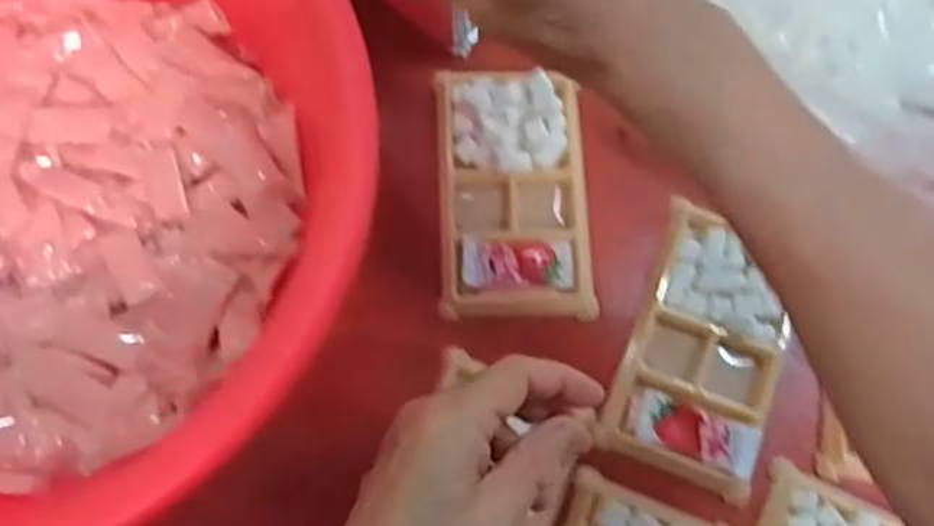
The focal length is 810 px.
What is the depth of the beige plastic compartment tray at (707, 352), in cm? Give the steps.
Endpoints: (720, 216), (640, 461)
Actual span ~ 13.0 cm
Apparent span = sqrt((720 - 640)**2 + (461 - 216)**2) = 258 px
Depth = focal length * actual span / apparent span = 810 * 13.0 / 258 = 40.8 cm
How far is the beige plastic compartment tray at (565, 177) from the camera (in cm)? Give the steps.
Endpoints: (511, 71), (520, 315)
Actual span ~ 13.0 cm
Apparent span = sqrt((520 - 511)**2 + (315 - 71)**2) = 244 px
Depth = focal length * actual span / apparent span = 810 * 13.0 / 244 = 43.2 cm
